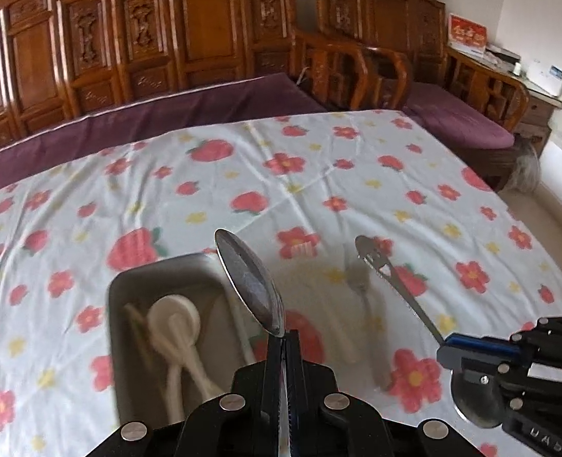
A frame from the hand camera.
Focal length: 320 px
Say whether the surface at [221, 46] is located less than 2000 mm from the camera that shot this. yes
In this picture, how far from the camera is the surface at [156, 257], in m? 0.374 m
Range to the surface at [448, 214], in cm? 45.7 cm
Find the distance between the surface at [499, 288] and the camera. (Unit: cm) 35.5 cm
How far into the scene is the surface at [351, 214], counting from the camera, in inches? 17.4 in
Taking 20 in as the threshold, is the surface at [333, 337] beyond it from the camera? no
